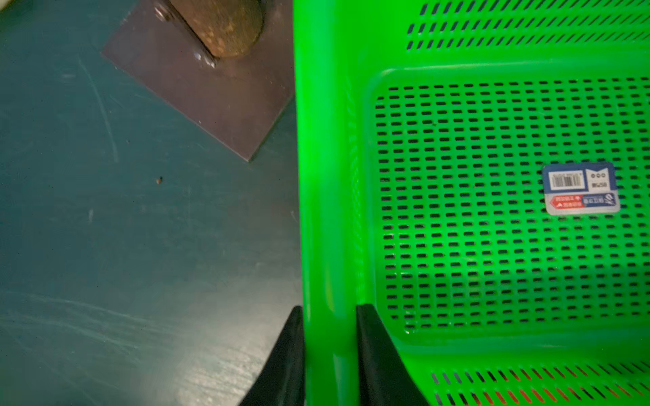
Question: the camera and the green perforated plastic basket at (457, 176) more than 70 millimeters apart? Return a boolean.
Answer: True

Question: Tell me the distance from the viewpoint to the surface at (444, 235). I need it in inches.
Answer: 6.4 inches

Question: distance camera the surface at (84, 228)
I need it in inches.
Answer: 6.6 inches

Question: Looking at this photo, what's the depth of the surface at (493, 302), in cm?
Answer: 15.9 centimeters

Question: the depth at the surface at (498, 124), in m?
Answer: 0.168 meters

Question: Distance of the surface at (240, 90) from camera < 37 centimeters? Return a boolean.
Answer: True

